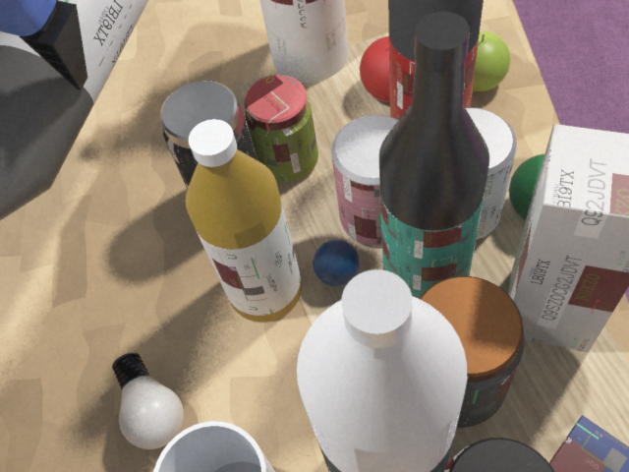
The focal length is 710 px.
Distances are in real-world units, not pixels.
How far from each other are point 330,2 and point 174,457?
457mm

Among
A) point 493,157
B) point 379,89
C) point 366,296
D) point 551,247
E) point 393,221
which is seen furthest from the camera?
point 379,89

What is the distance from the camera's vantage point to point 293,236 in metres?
0.688

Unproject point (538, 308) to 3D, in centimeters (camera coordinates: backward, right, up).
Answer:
(-55.4, 17.5, -5.7)

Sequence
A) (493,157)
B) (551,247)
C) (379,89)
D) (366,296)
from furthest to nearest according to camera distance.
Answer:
(379,89)
(493,157)
(551,247)
(366,296)

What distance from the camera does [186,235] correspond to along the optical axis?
0.702m

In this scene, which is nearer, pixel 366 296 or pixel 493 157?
pixel 366 296

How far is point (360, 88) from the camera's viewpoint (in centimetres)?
77.6

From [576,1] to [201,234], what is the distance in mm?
1554

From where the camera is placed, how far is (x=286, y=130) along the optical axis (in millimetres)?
653

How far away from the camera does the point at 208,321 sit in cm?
65.1

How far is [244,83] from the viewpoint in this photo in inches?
31.49

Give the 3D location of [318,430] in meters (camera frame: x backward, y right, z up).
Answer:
(-0.368, 0.002, -0.101)

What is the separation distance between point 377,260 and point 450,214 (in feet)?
0.609

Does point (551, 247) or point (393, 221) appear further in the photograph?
point (393, 221)

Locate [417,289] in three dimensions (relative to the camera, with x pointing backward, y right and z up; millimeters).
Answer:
(-585, 85, -44)

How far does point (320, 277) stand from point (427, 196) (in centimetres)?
18.9

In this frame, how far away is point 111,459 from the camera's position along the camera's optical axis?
0.594 metres

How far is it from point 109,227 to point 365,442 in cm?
45.2

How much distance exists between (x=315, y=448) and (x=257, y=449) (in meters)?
0.114

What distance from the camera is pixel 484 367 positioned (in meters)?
0.481

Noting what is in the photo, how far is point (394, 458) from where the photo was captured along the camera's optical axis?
35.7cm
